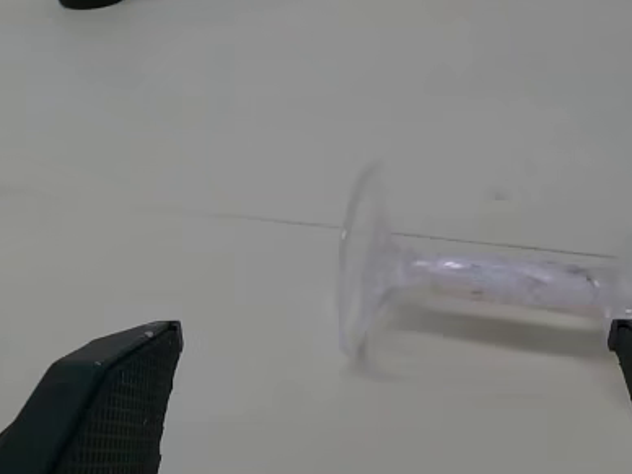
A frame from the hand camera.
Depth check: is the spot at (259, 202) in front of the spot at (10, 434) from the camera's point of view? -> no
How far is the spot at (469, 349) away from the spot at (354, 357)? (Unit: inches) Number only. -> 1.6
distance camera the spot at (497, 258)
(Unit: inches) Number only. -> 9.8
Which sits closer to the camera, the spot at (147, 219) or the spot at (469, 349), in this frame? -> spot at (469, 349)
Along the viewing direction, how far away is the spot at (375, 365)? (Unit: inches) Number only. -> 9.0
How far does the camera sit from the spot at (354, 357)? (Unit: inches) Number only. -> 9.1
